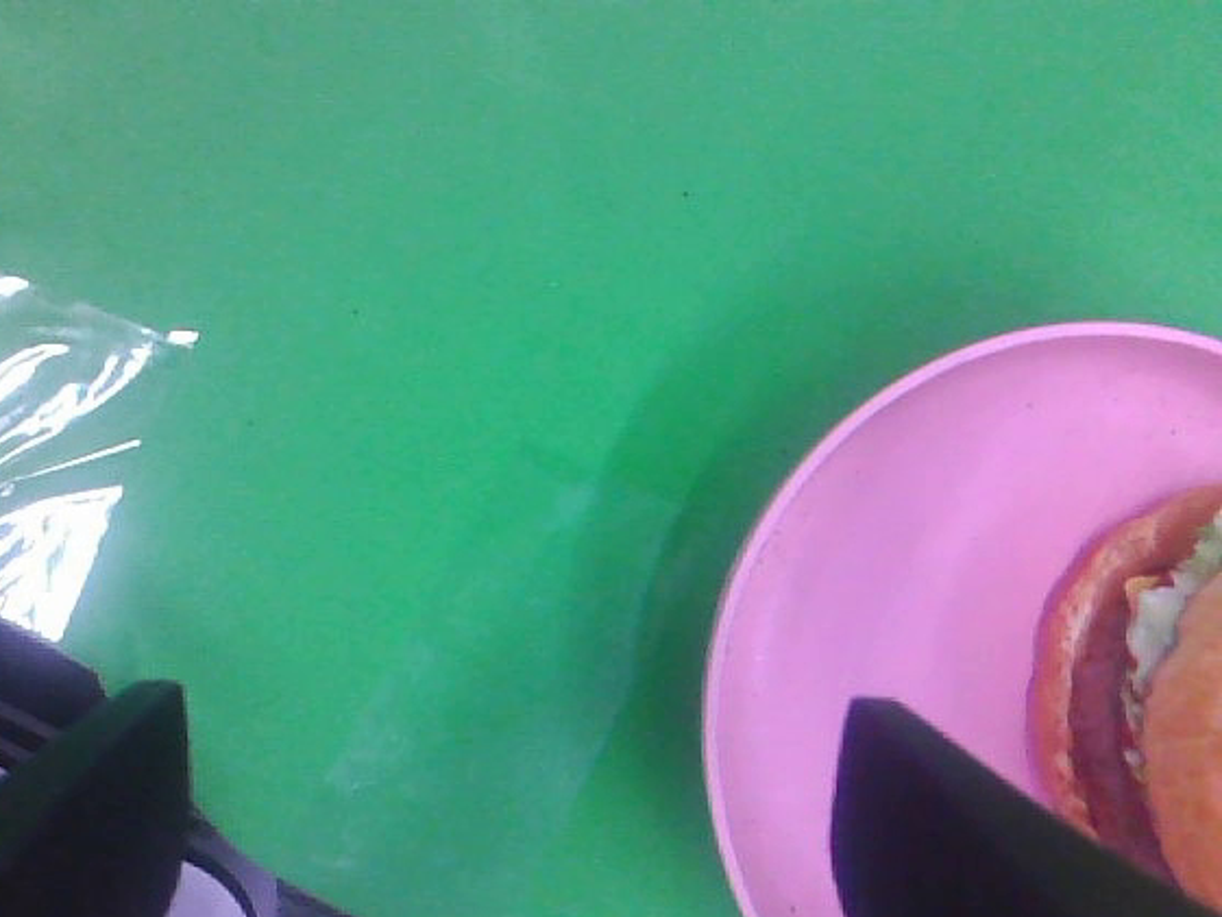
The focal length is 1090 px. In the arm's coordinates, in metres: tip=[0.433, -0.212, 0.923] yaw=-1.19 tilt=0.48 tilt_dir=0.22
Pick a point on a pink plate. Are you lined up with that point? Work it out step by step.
Pink plate: pixel (872, 630)
Spot straight below the gripper: (459, 672)
Offset right in the image ≈ 0.106 m
Offset up in the image ≈ 0.011 m
Image right, in the arm's axes = (cos(yaw), sin(yaw)) = (cos(-1.19), sin(-1.19)) = (0.372, -0.928)
Image up, in the arm's axes = (-sin(yaw), cos(yaw)) = (0.928, 0.372)
Move = offset right × image right + offset up × image up = 0.106 × (0.372, -0.928) + 0.011 × (0.928, 0.372) = (0.050, -0.094) m
Target = tip + move = (0.433, -0.212) + (0.050, -0.094) = (0.483, -0.306) m
Distance to move = √(0.050² + (-0.094)²) = 0.106 m
Lined up (within 0.02 m)? 0.106 ≥ 0.02, so no
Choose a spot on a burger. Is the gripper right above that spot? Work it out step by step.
Burger: pixel (1138, 678)
Spot straight below the gripper: (459, 672)
Offset right in the image ≈ 0.157 m
Offset up in the image ≈ 0.002 m
Image right, in the arm's axes = (cos(yaw), sin(yaw)) = (cos(-1.19), sin(-1.19)) = (0.372, -0.928)
Image up, in the arm's axes = (-sin(yaw), cos(yaw)) = (0.928, 0.372)
Move = offset right × image right + offset up × image up = 0.157 × (0.372, -0.928) + 0.002 × (0.928, 0.372) = (0.060, -0.145) m
Target = tip + move = (0.433, -0.212) + (0.060, -0.145) = (0.493, -0.357) m
Distance to move = √(0.060² + (-0.145)²) = 0.157 m
Lined up (within 0.02 m)? 0.157 ≥ 0.02, so no
